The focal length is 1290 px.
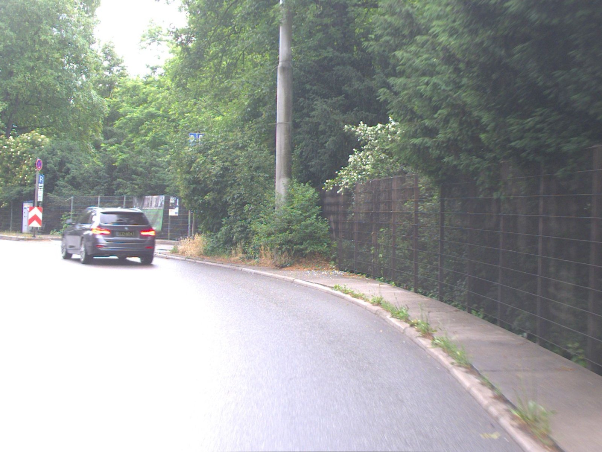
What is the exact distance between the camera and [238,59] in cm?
4595

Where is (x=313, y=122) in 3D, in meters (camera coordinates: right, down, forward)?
(0.30, -2.52, 31.64)

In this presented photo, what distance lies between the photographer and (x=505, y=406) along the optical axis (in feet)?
31.4

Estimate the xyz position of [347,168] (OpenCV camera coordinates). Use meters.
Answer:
(1.11, -1.37, 30.77)

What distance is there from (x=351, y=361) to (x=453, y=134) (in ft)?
12.5

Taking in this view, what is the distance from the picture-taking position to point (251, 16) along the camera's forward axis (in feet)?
113

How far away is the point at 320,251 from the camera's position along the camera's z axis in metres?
29.4

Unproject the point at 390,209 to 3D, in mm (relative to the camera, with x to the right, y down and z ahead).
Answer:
(1677, -298, 24030)

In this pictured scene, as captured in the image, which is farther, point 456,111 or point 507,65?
point 456,111

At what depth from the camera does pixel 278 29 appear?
33884 mm

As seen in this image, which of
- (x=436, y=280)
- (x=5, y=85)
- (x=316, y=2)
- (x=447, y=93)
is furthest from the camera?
(x=5, y=85)

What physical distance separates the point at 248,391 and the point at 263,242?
2237 cm

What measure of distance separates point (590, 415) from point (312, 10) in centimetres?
2232

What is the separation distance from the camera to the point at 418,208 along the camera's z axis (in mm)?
21290

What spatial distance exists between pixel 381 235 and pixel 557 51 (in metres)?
14.3

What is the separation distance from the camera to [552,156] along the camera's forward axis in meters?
12.4

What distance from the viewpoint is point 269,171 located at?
112 ft

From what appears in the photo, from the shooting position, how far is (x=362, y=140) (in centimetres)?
3010

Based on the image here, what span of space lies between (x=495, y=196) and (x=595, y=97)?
5.30m

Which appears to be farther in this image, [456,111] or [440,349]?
[456,111]

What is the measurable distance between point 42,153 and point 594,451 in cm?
6204

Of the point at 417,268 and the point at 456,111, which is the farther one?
the point at 417,268

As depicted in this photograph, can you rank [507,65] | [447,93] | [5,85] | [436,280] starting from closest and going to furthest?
[507,65], [447,93], [436,280], [5,85]
